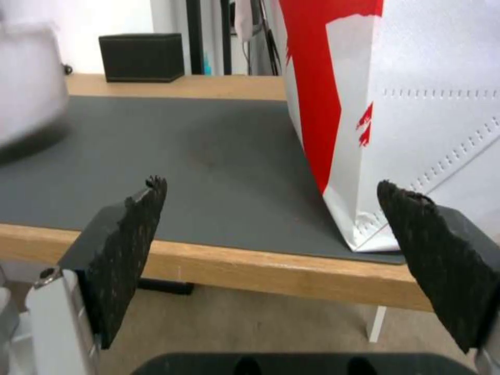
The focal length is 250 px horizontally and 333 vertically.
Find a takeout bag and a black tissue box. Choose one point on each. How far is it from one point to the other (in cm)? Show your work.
Takeout bag: pixel (393, 79), depth ~ 17.8 cm
Black tissue box: pixel (134, 58), depth ~ 71.7 cm
Difference in the image plane ~ 48.9 cm
Depth difference = 71.7 - 17.8 = 53.9 cm
Straight-line distance = sqrt(difference in the image plane**2 + depth difference**2) = sqrt(48.9**2 + 53.9**2) = 72.8 cm
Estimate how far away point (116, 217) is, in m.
0.090
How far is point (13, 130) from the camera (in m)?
0.331
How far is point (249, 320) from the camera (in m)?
1.059
